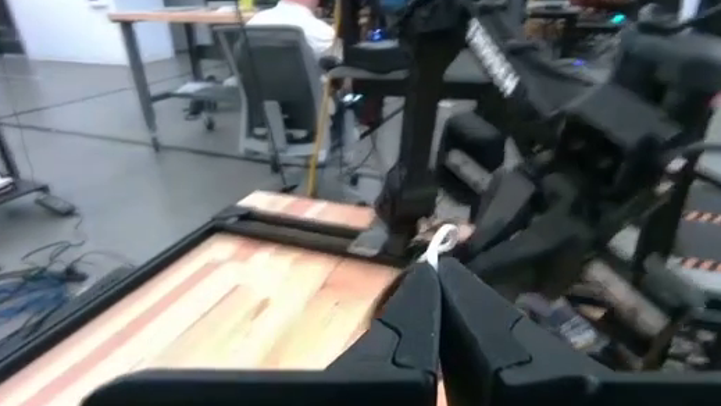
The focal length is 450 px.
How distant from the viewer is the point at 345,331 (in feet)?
2.001

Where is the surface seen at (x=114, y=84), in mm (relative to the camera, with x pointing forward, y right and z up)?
(4930, -2574, 1251)

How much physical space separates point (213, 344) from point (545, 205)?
1.602ft

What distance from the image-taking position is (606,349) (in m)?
0.528

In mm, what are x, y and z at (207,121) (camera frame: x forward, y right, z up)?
(3813, -1248, 669)

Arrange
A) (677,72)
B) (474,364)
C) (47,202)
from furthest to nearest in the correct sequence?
(47,202), (677,72), (474,364)

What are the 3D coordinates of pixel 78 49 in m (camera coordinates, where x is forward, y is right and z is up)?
(5.142, -3.066, 1.678)

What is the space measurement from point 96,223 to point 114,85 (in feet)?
9.833

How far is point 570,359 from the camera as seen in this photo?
2.29 inches

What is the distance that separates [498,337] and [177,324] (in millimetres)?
650

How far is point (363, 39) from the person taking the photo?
42.20 inches

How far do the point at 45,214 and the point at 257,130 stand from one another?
4.254 feet

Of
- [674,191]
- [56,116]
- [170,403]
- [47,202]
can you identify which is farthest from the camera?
[56,116]

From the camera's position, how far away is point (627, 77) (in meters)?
0.280

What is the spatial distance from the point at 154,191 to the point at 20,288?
36.71 inches

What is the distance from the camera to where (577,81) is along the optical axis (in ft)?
1.169

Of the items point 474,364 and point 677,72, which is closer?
point 474,364

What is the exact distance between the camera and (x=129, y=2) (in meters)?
4.817

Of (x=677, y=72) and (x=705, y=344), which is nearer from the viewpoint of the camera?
(x=677, y=72)

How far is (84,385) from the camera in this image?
55.2 cm

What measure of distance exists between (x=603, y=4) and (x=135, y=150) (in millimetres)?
3460

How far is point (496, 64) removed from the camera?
0.412m

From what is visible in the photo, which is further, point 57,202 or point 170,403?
point 57,202
